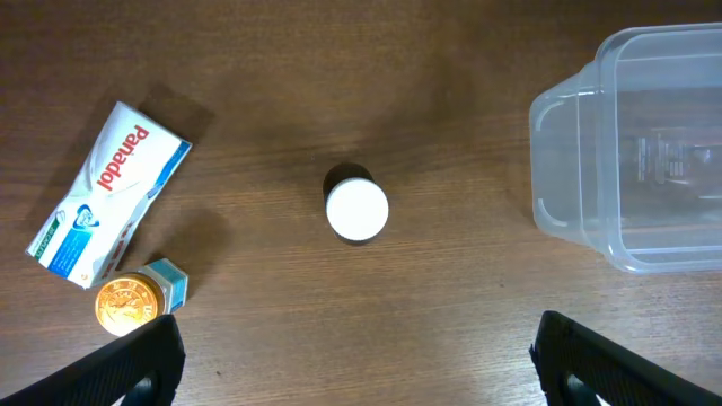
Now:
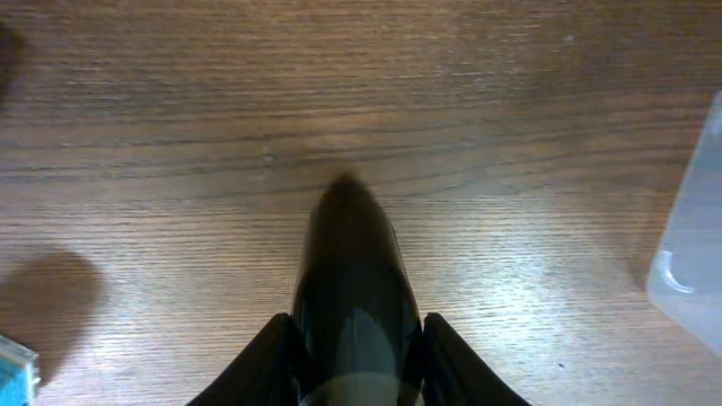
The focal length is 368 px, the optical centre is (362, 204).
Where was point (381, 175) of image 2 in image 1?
[369, 163]
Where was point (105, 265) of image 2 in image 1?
[231, 220]
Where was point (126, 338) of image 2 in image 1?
[236, 266]
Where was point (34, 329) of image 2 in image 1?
[189, 260]
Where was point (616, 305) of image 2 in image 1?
[522, 237]
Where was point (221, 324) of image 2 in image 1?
[288, 255]
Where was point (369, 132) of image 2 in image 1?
[361, 142]
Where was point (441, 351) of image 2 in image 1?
on the gripper
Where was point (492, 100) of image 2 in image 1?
[418, 123]
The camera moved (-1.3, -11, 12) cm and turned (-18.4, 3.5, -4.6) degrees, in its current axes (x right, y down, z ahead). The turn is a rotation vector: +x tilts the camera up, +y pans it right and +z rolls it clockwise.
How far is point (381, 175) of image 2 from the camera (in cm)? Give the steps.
In image 1: (369, 163)
Lens distortion: small
Corrected for the turn = (369, 163) rotated by (18.4, -3.5, 4.6) degrees = (355, 34)
Parallax in y = 34 - 175 = -141 px
Pixels from centre = 34 - 204 = -170 px
Depth = (focal length · move down - pixels from centre · move ahead) / parallax = (368 · (-11) - (-170) · 12) / (-141) = (-4048 - (-2040)) / (-141) = -2008 / (-141) = 14.2 cm
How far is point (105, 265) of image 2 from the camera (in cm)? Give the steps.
In image 1: (231, 220)
Lens distortion: small
Corrected for the turn = (231, 220) rotated by (18.4, -3.5, 4.6) degrees = (202, 86)
Parallax in y = 86 - 265 = -179 px
Pixels from centre = 86 - 204 = -118 px
Depth = (focal length · move down - pixels from centre · move ahead) / parallax = (368 · (-11) - (-118) · 12) / (-179) = (-4048 - (-1416)) / (-179) = -2632 / (-179) = 14.7 cm
